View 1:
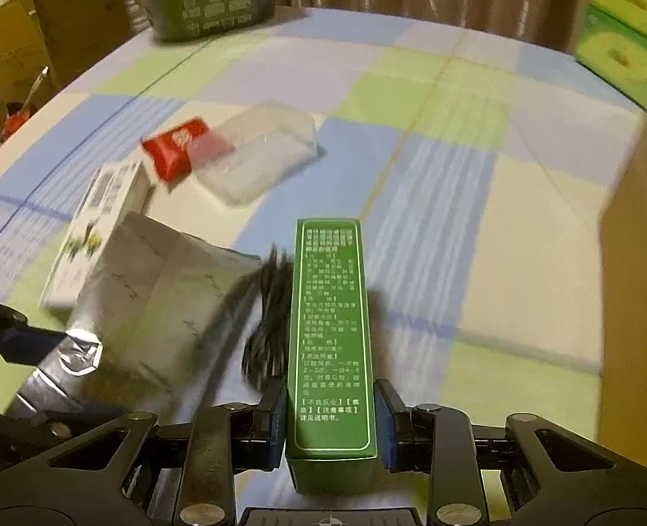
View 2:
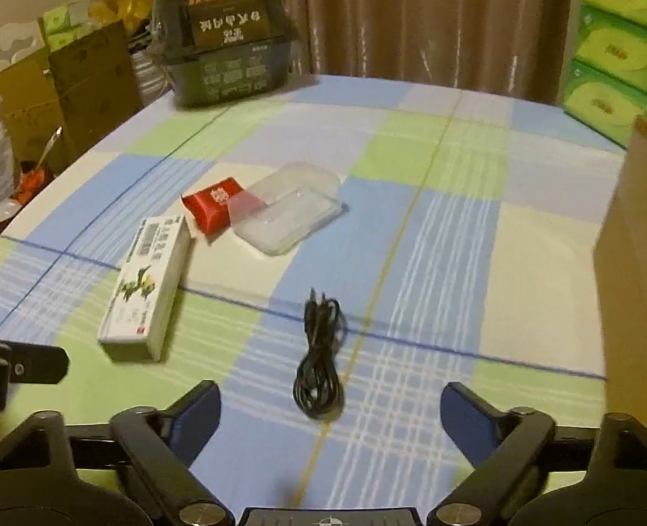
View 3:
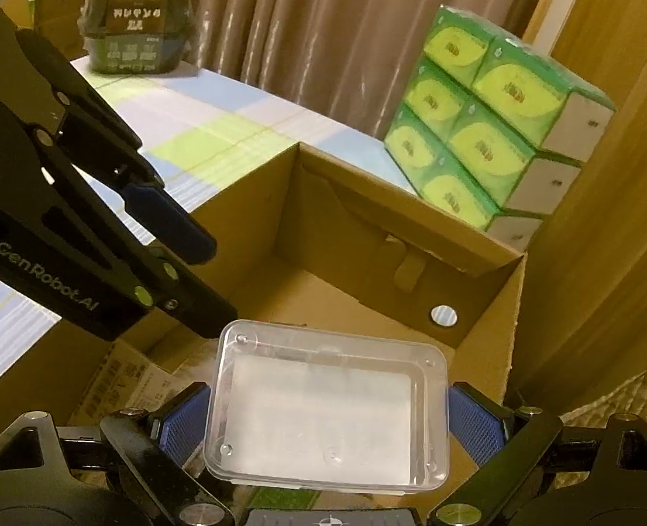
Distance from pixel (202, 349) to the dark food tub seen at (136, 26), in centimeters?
My estimate is 54.9 cm.
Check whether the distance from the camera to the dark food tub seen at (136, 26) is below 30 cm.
No
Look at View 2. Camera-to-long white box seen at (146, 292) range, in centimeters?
Depth: 27.0 cm.
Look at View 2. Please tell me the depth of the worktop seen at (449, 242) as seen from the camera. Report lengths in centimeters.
I'd say 32.5 cm.
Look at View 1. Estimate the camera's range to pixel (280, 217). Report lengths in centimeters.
The camera is 27.8 cm from pixel (280, 217).
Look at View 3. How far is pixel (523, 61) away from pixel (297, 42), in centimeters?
Just about 120.9 cm.
